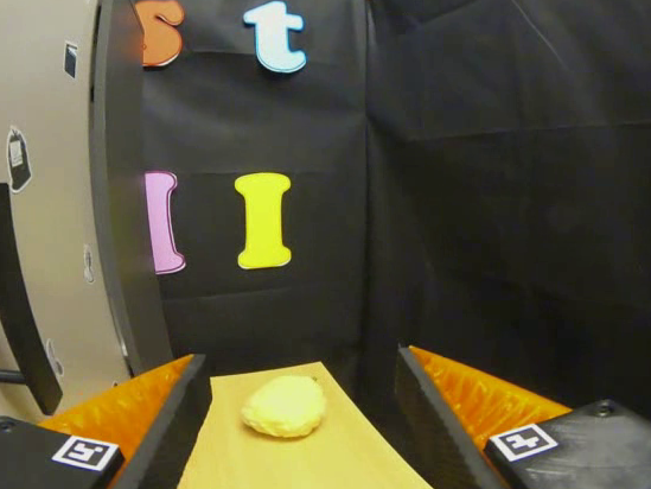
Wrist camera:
Query: distance camera the spot at pixel (x=8, y=4)
Roughly is fine.
Result: About 0.13 m
Query: depth of the yellow coaster @ (x=283, y=406)
Roughly is fine.
Result: About 0.64 m
Query: What margin of depth does the spot at pixel (x=206, y=56) have over the spot at pixel (x=334, y=463)? Roughly is fine.
Result: About 0.31 m
Query: Who's farther from the camera here, the spot at pixel (x=361, y=166) or the spot at pixel (x=36, y=194)?
Result: The spot at pixel (x=361, y=166)
